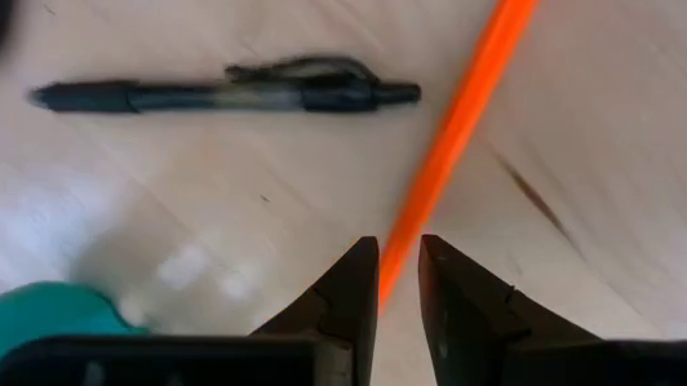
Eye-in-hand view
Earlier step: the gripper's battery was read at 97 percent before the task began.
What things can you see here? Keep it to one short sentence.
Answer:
I can see a dark pen, a long orange stick, part of a teal object and the gripper's black fingers on a light surface.
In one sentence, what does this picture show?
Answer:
It shows a gripper with its black fingers around the near end of an orange stick on a light surface, with a dark pen lying nearby.
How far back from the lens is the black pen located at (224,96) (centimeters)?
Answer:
Roughly 12.2 cm.
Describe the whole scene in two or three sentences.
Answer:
A dark click pen and a long orange stick lie on a pale, wood-like surface. The black fingers of a gripper reach in from the bottom, on either side of the stick's lower end. Part of a smooth teal object shows in the lower left corner, and the picture is a little blurry.
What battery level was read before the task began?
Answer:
The battery was read at 97 percent.
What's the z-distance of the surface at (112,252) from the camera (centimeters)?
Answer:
Roughly 18.9 cm.
